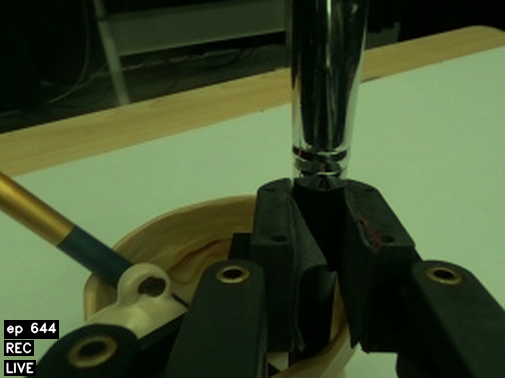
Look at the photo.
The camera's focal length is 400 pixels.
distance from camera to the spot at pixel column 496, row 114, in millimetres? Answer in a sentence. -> The scene depth at the spot at pixel column 496, row 114 is 315 mm.
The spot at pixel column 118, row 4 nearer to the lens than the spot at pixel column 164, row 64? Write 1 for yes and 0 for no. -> 1
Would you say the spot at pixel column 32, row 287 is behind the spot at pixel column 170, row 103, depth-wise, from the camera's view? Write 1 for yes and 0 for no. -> 0
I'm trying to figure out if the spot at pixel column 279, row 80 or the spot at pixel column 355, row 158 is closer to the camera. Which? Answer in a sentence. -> Checking the spot at pixel column 279, row 80 against the spot at pixel column 355, row 158, the one with less depth is the spot at pixel column 355, row 158.
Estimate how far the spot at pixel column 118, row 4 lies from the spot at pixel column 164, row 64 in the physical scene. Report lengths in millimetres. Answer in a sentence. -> Measured point to point, the spot at pixel column 164, row 64 and the spot at pixel column 118, row 4 are 565 mm apart.
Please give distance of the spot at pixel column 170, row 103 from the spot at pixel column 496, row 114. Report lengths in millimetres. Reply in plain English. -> Straight-line distance, the spot at pixel column 170, row 103 to the spot at pixel column 496, row 114: 285 mm.
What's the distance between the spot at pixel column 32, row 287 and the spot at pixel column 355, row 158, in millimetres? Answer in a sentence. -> A straight line from the spot at pixel column 32, row 287 to the spot at pixel column 355, row 158 would be 209 mm long.
